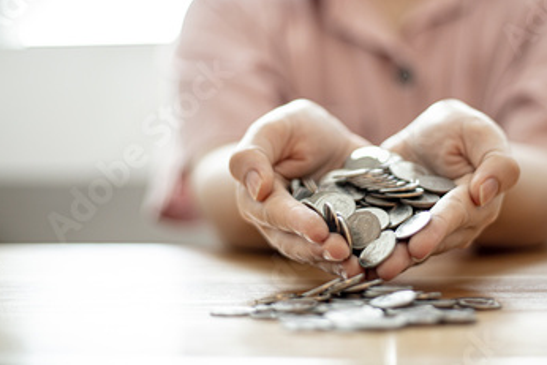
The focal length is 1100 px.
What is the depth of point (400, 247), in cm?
82.5
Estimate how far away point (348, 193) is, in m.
0.901
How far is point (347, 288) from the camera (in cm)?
79.5
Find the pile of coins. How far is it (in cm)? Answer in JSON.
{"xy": [359, 307], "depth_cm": 74.9}
